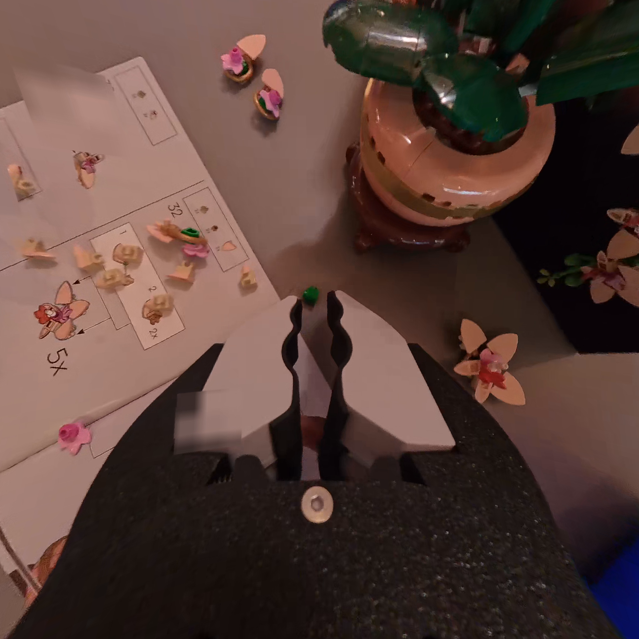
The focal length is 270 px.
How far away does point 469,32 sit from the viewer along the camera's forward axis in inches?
3.72

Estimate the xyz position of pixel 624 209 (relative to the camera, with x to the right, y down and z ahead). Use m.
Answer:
(0.135, -0.049, 0.119)

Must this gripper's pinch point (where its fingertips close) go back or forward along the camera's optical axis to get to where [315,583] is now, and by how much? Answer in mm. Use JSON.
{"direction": "back", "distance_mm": 103}

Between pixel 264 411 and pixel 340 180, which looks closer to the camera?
pixel 264 411

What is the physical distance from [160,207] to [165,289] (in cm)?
5.2

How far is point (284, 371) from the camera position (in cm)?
8.3

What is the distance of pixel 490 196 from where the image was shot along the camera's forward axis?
0.106 metres

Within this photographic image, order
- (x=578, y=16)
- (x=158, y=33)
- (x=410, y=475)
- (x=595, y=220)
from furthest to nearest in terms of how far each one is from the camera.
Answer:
1. (x=158, y=33)
2. (x=595, y=220)
3. (x=578, y=16)
4. (x=410, y=475)

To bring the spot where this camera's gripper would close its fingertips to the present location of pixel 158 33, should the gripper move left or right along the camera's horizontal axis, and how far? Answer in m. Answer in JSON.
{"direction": "left", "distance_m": 0.108}

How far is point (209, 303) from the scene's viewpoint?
0.518ft

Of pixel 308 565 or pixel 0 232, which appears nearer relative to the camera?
pixel 308 565

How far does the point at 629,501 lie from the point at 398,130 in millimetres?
245

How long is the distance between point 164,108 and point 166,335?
0.148 metres

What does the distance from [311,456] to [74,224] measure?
193 mm

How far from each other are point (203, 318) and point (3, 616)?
167 mm

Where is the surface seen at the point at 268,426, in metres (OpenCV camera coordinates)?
(-0.013, 0.027, 0.067)

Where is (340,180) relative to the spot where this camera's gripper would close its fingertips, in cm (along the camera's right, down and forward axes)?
(1.5, -8.1, 3.4)

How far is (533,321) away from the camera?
173mm

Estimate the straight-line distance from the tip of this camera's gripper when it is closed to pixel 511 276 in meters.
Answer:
0.133

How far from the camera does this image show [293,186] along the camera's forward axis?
174 mm

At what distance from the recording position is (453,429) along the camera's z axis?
67 mm

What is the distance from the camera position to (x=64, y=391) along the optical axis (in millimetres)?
144

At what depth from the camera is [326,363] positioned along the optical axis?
6.26 inches

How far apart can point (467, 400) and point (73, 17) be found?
320mm

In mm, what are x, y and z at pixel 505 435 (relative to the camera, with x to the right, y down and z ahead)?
(46, 29, 66)

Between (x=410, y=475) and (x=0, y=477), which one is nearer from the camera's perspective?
(x=410, y=475)

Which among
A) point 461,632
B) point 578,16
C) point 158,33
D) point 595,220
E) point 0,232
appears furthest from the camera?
point 158,33
